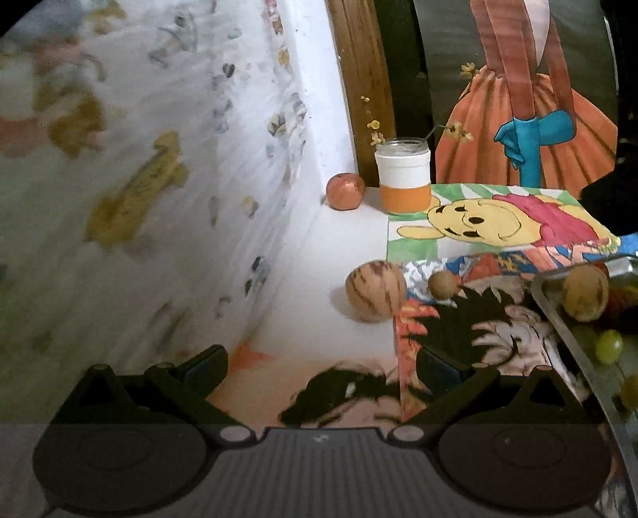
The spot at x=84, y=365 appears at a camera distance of 7.7 cm.
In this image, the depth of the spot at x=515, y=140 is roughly 54.9 cm.
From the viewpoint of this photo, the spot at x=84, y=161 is 7.5 cm away.
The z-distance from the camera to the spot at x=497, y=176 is 61.8 cm.
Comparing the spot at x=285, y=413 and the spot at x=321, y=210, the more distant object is the spot at x=321, y=210.
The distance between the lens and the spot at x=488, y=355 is 18.9 cm.
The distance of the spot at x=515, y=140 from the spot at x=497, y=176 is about 10.8 cm.
